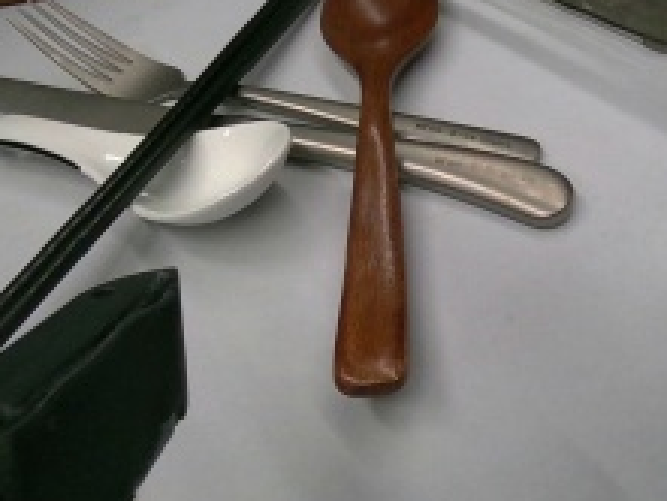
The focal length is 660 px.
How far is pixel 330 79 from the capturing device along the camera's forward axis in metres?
0.227

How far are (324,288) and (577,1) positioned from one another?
140mm

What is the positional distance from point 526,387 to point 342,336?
42 millimetres

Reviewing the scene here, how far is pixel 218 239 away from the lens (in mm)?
190

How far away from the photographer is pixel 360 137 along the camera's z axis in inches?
7.36

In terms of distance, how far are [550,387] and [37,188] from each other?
17.1 centimetres

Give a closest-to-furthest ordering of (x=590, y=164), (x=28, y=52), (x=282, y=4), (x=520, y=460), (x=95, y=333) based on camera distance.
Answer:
(x=95, y=333) → (x=520, y=460) → (x=590, y=164) → (x=282, y=4) → (x=28, y=52)

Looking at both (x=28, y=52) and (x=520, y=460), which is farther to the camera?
(x=28, y=52)

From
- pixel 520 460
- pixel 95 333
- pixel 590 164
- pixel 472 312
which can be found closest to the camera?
pixel 95 333

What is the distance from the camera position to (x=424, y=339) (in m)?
0.154

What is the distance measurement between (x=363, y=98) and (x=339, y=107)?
1.2cm

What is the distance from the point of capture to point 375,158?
179 mm

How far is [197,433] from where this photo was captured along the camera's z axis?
0.496 feet

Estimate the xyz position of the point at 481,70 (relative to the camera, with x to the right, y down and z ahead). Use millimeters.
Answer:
(50, -60, 215)

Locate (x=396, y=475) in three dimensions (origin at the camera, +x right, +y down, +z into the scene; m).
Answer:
(0.013, 0.046, 0.134)

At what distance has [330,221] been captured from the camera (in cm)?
18.5

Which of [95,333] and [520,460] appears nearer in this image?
[95,333]

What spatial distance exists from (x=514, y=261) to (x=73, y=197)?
138 millimetres

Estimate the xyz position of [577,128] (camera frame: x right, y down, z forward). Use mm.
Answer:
(73, -36, 188)

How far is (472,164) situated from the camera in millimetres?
179

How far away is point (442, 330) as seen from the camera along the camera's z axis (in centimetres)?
15.4

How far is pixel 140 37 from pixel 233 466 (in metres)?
0.195

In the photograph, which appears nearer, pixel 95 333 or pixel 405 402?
pixel 95 333
